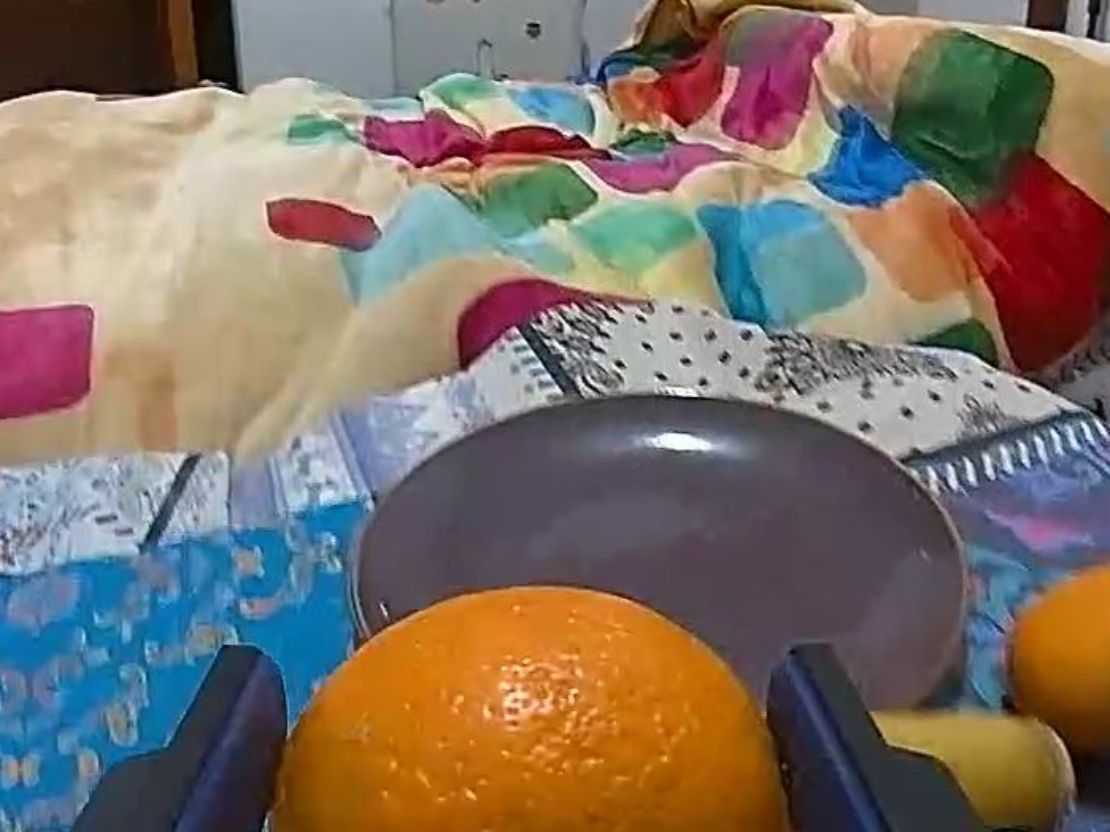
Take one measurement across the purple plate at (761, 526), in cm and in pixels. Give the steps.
Actual size ≈ 19.6 cm
Edges: (385, 496), (966, 580)
Size in the image = √((966 − 385)² + (580 − 496)²) = 587 px
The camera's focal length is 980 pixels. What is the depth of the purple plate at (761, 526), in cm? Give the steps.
Distance = focal length × actual size / size in the image = 980 × 19.6 / 587 = 32.7 cm
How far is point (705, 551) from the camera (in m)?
0.324
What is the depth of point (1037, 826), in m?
0.197
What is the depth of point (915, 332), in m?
0.623
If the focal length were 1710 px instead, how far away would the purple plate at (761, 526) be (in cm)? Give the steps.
Distance = focal length × actual size / size in the image = 1710 × 19.6 / 587 = 57.1 cm
